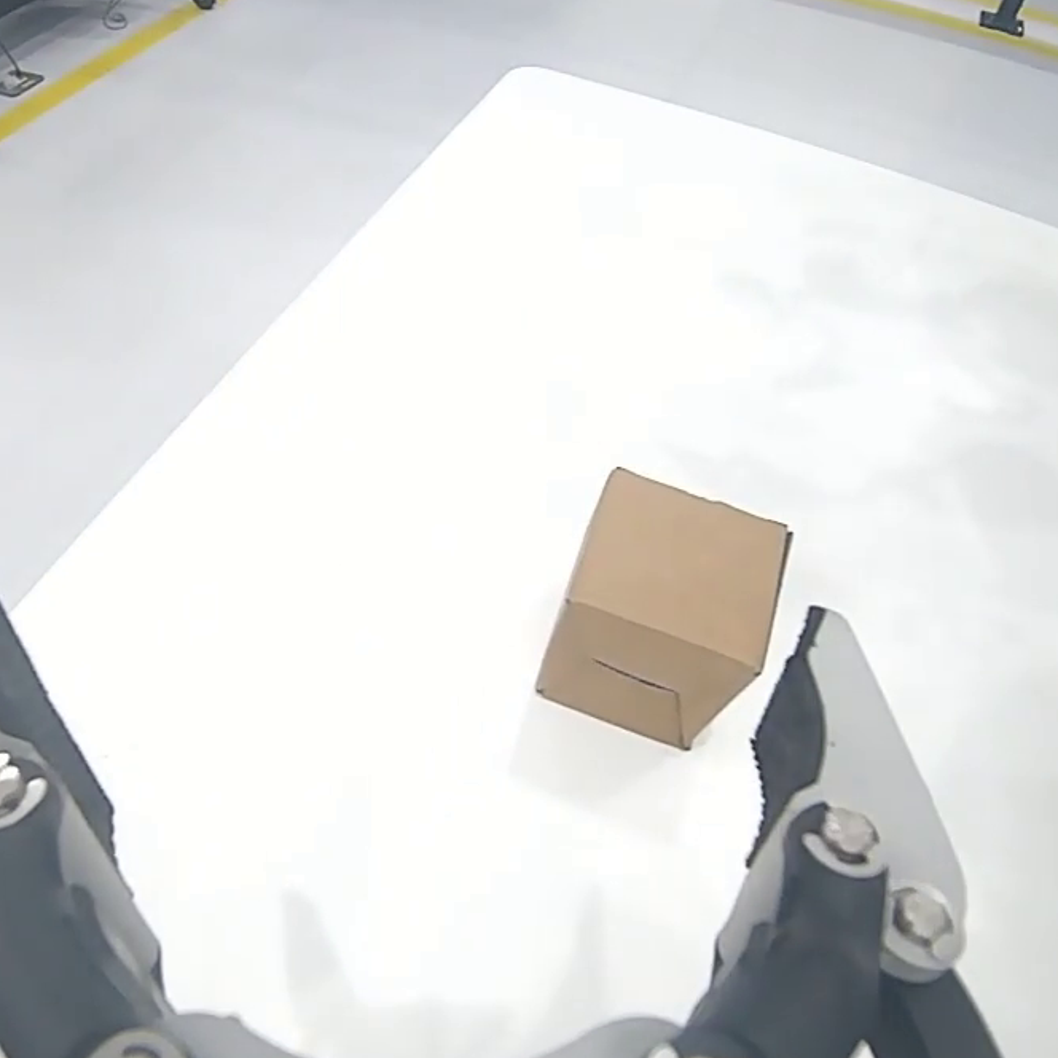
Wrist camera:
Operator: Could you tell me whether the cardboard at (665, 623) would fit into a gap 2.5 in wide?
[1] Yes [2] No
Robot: 2
